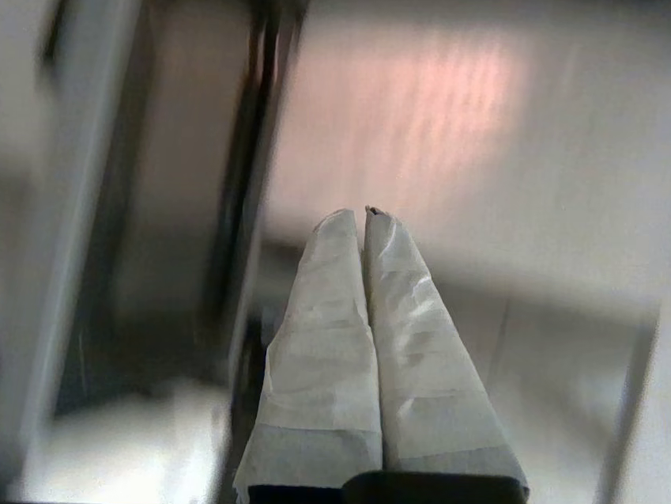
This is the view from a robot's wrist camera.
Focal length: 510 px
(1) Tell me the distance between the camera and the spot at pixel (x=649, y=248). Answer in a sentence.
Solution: Relative to the camera, the spot at pixel (x=649, y=248) sits at a depth of 46.7 cm.
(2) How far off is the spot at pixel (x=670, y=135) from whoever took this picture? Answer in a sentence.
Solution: Relative to the camera, the spot at pixel (x=670, y=135) sits at a depth of 46.9 cm.
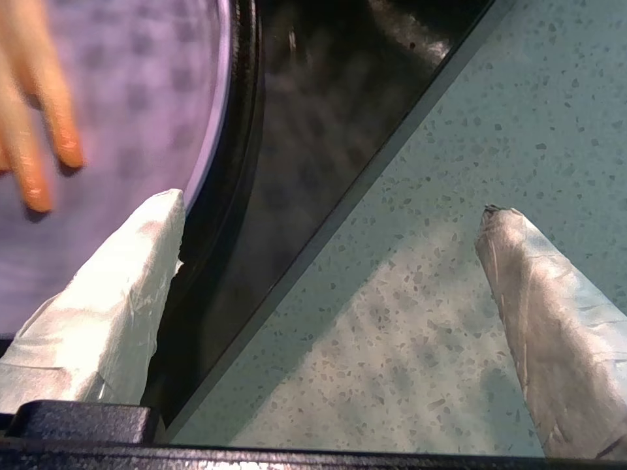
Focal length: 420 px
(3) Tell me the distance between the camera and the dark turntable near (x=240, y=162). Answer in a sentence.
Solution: Relative to the camera, the dark turntable near (x=240, y=162) sits at a depth of 15.9 cm.
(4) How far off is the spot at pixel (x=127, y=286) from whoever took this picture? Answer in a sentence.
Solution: Relative to the camera, the spot at pixel (x=127, y=286) sits at a depth of 8.5 cm.
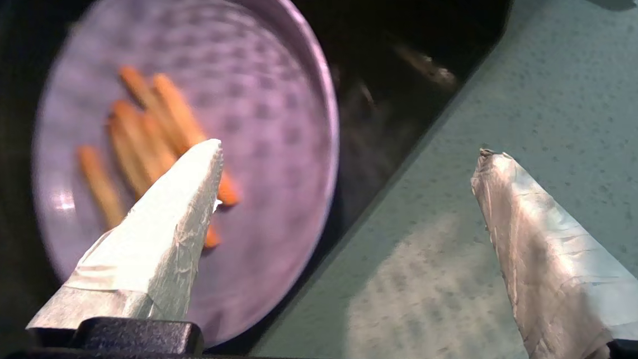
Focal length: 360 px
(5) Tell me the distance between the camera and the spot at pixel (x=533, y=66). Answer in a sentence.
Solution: Relative to the camera, the spot at pixel (x=533, y=66) sits at a depth of 21.2 cm.
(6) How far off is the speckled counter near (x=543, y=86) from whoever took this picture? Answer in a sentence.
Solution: Relative to the camera, the speckled counter near (x=543, y=86) sits at a depth of 21.0 cm.
